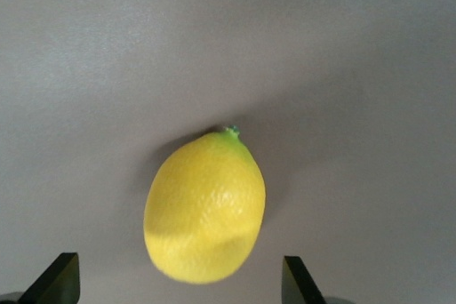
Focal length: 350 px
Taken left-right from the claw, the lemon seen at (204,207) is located 1 centimetre to the right.
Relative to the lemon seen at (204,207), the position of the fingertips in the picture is lower.
